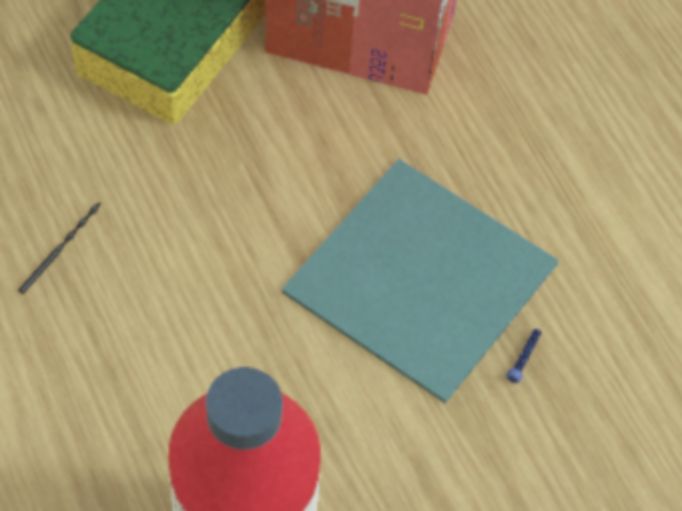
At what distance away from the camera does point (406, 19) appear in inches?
35.01

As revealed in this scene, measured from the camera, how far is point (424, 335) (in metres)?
0.857

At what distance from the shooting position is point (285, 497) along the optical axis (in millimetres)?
689

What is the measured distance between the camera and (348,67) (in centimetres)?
93.8

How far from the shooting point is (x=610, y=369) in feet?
2.811

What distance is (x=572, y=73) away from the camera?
95.2 cm

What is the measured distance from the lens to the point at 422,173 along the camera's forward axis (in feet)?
2.978

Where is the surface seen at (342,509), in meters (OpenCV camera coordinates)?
(0.000, 0.121, 0.811)

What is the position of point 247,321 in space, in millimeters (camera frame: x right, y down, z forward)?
(-47, 33, 861)

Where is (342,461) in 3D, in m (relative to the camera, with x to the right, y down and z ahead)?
(0.000, 0.100, 0.824)

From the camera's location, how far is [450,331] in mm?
859

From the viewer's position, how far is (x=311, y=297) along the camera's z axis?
86.5 centimetres
